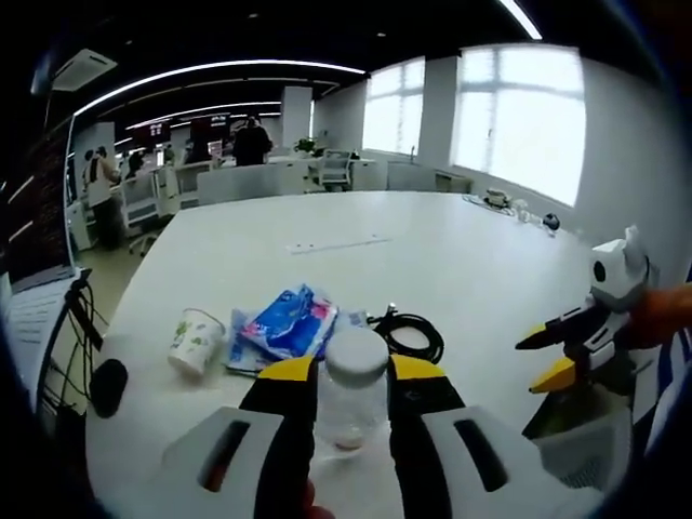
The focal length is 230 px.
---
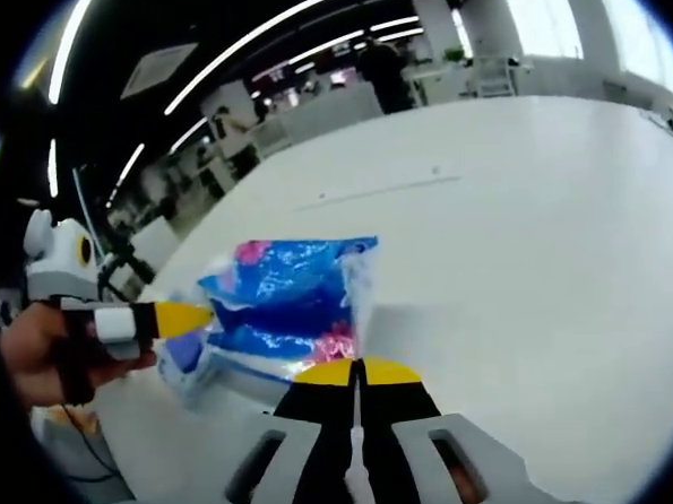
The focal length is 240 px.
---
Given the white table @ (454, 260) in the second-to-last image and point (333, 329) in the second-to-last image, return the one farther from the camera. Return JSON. {"estimate": "white table @ (454, 260) in the second-to-last image"}
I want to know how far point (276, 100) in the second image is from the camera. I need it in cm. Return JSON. {"estimate_cm": 301.7}
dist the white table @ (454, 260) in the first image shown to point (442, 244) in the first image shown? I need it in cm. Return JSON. {"estimate_cm": 9.3}
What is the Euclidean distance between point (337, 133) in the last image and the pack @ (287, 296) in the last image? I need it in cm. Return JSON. {"estimate_cm": 81.4}
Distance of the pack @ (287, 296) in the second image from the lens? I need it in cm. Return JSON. {"estimate_cm": 14.7}
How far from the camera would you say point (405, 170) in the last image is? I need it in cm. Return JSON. {"estimate_cm": 37.3}
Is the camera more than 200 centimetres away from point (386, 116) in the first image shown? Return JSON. {"estimate": true}
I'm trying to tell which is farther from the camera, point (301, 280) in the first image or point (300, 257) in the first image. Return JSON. {"estimate": "point (300, 257) in the first image"}
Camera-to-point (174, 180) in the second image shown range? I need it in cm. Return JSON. {"estimate_cm": 397.6}
